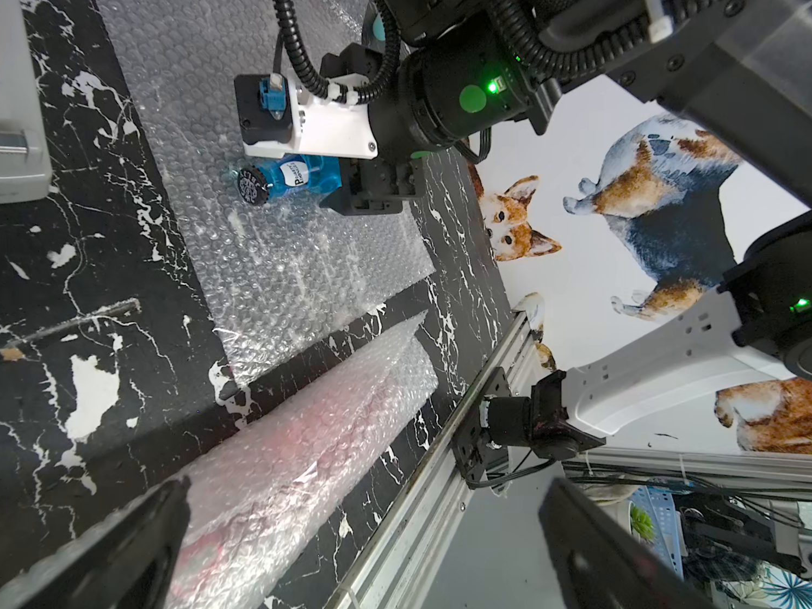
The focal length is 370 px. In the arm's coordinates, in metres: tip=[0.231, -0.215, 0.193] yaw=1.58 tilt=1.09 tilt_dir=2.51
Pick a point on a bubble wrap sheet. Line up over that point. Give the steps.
Bubble wrap sheet: at (273, 480)
Going straight down, the gripper lands at: (129, 459)
Offset right in the image ≈ 0.057 m
Offset up in the image ≈ -0.011 m
Image right, in the arm's axes = (cos(yaw), sin(yaw)) = (cos(1.58), sin(1.58)) = (-0.009, 1.000)
Image up, in the arm's axes = (-sin(yaw), cos(yaw)) = (-1.000, -0.009)
Move = offset right · image right + offset up · image up = 0.057 · (-0.009, 1.000) + (-0.011) · (-1.000, -0.009) = (0.010, 0.057) m
Target = tip + move = (0.231, -0.215) + (0.010, 0.057) = (0.241, -0.158) m
Distance to move = √(0.010² + 0.057²) = 0.058 m
Already lined up (within 0.02 m)? 0.058 ≥ 0.02, so no
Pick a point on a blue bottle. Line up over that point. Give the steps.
Blue bottle: at (295, 174)
Going straight down, the gripper lands at: (129, 459)
Offset right in the image ≈ 0.060 m
Offset up in the image ≈ 0.183 m
Image right, in the arm's axes = (cos(yaw), sin(yaw)) = (cos(1.58), sin(1.58)) = (-0.009, 1.000)
Image up, in the arm's axes = (-sin(yaw), cos(yaw)) = (-1.000, -0.009)
Move = offset right · image right + offset up · image up = 0.060 · (-0.009, 1.000) + 0.183 · (-1.000, -0.009) = (-0.184, 0.058) m
Target = tip + move = (0.231, -0.215) + (-0.184, 0.058) = (0.047, -0.157) m
Distance to move = √((-0.184)² + 0.058²) = 0.193 m
Already lined up (within 0.02 m)? 0.193 ≥ 0.02, so no
